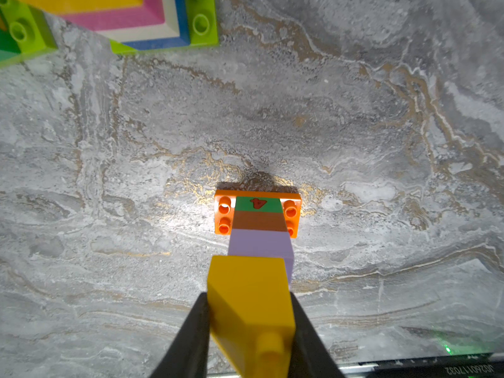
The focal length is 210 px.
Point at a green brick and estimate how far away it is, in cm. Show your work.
Location: (246, 205)
Edge pixels: (235, 203), (282, 205)
Size in the image = sqrt((282 - 235)^2 + (205 - 203)^2) = 47 px
Physical size: about 3.1 cm
Depth = focal length * physical size / size in the image = 210 * 3.1 / 47 = 13.9 cm
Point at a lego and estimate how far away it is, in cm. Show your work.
Location: (261, 242)
Edge pixels: (228, 248), (293, 257)
Size in the image = sqrt((293 - 228)^2 + (257 - 248)^2) = 66 px
Physical size: about 3.1 cm
Depth = focal length * physical size / size in the image = 210 * 3.1 / 66 = 9.9 cm
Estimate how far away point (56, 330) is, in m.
0.217
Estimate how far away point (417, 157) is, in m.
0.152
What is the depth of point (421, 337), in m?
0.209
